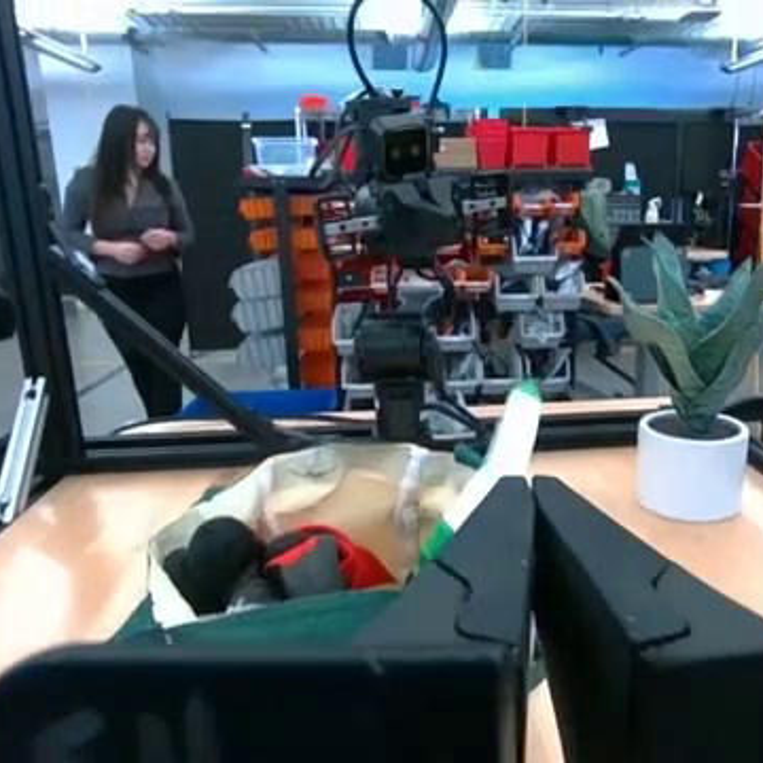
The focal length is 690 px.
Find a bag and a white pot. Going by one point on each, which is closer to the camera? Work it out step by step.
Bag: at (376, 490), depth ≈ 38.5 cm
White pot: at (691, 469), depth ≈ 58.6 cm
Comparison: 38.5 < 58.6
Closer: bag
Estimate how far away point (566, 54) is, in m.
4.716
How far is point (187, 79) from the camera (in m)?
4.787
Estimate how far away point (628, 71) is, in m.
4.813
